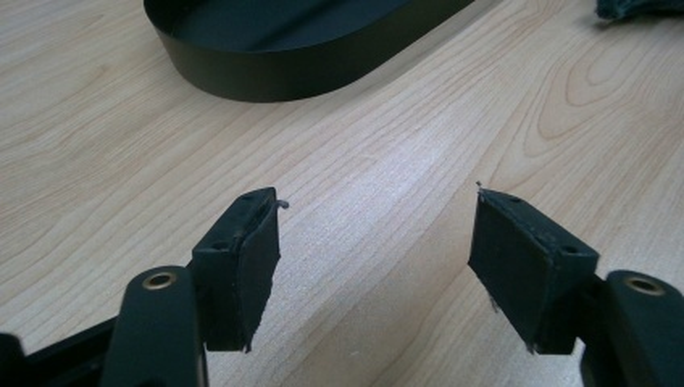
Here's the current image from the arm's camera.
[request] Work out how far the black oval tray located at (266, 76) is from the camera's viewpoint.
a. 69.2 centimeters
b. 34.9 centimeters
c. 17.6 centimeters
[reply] c.
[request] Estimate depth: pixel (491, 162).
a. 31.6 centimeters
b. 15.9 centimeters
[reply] b.
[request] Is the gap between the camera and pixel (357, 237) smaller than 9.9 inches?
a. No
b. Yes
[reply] b.
